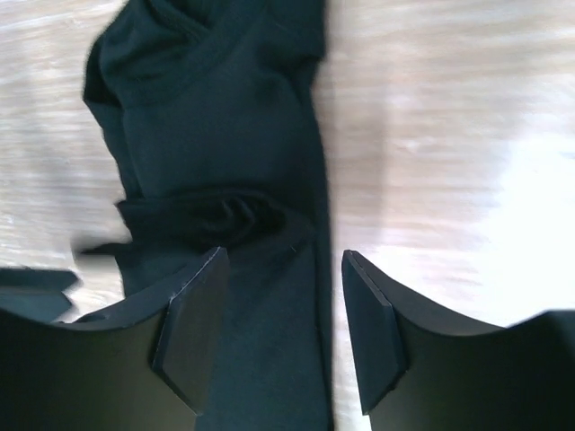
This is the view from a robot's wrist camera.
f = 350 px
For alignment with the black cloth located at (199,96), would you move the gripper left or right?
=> left
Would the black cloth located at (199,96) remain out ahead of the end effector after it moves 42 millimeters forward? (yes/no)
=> yes
